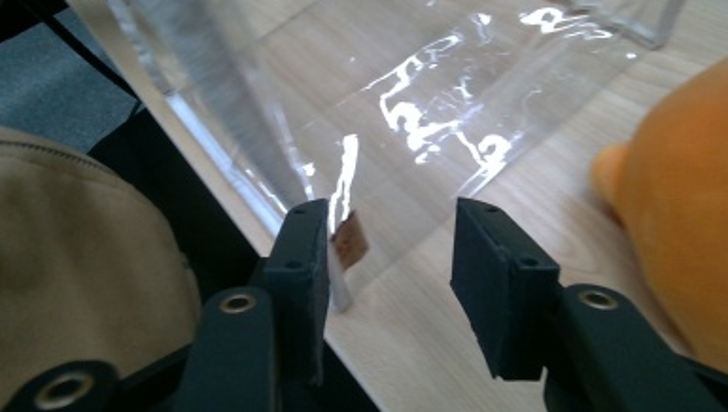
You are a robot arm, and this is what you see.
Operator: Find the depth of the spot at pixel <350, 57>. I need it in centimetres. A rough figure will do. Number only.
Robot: 28
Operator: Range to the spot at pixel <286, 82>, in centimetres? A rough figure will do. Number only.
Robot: 28
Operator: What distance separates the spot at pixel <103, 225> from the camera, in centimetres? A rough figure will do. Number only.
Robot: 23
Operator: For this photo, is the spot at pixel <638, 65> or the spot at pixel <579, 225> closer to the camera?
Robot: spot at pixel <579, 225>
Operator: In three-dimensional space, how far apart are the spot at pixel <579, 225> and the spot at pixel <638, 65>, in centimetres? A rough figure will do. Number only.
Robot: 11
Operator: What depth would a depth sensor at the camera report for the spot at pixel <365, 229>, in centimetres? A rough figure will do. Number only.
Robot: 22
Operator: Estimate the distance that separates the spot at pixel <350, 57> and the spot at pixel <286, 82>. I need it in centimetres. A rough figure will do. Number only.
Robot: 5
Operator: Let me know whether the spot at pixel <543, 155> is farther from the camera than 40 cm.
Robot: nope
